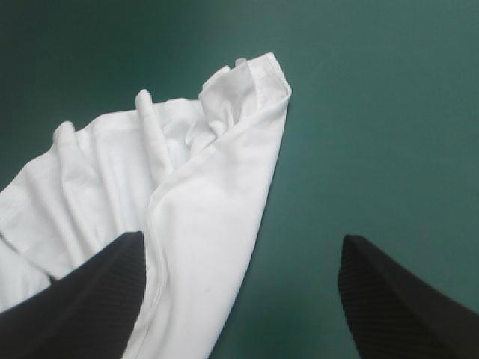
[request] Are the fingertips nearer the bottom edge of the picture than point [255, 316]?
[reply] No
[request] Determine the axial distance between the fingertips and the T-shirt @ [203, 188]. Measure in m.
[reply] 0.173 m
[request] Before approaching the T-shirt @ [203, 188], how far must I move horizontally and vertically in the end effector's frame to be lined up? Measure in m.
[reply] Left: 0.031 m and down: 0.054 m
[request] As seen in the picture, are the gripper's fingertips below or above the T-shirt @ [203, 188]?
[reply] Below
